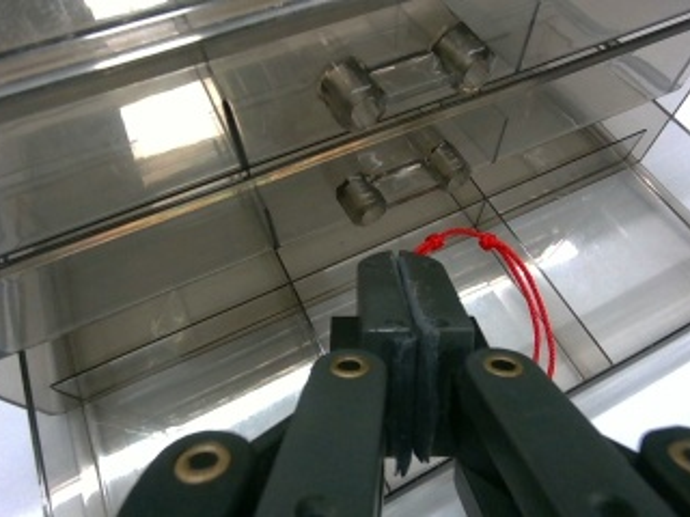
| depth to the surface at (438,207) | 18 cm |
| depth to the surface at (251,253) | 13 cm |
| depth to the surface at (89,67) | 7 cm |
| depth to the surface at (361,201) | 12 cm |
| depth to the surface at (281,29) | 8 cm |
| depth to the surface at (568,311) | 16 cm |
